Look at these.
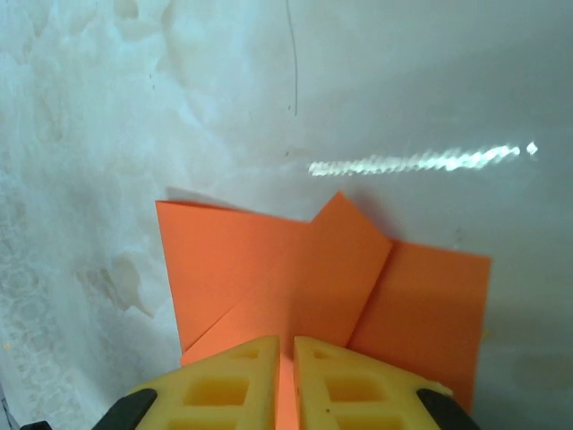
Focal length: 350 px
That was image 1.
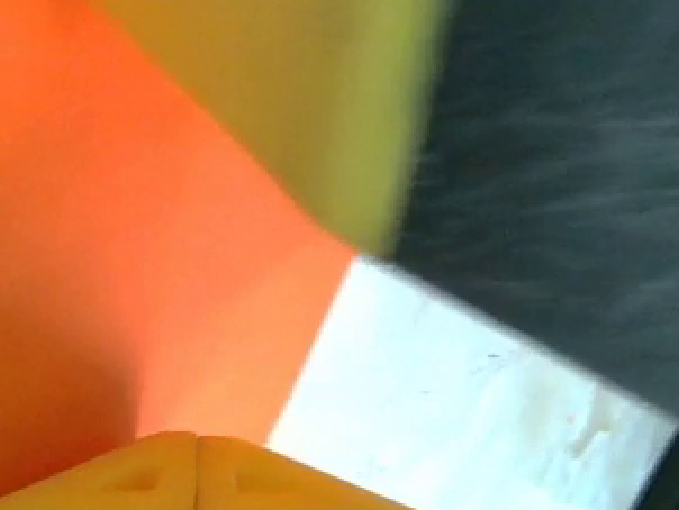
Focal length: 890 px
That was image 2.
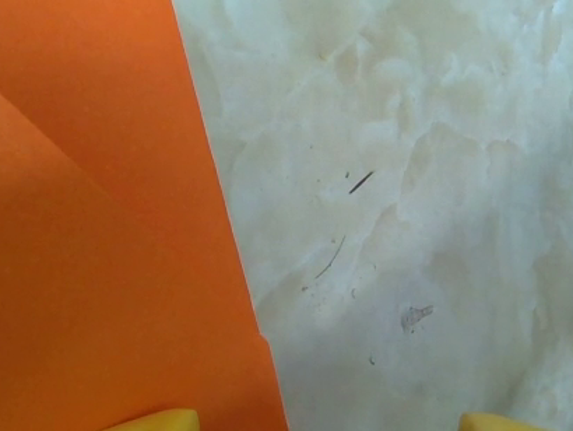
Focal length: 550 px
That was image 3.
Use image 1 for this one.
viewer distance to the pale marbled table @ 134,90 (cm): 11.6
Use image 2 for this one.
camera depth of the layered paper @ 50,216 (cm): 8.2
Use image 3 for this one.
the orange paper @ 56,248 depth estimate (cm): 8.5
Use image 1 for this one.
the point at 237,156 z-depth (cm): 9.3
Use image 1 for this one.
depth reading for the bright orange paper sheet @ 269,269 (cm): 9.3
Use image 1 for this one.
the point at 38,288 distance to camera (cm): 25.5
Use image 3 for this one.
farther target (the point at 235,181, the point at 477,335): point at 477,335
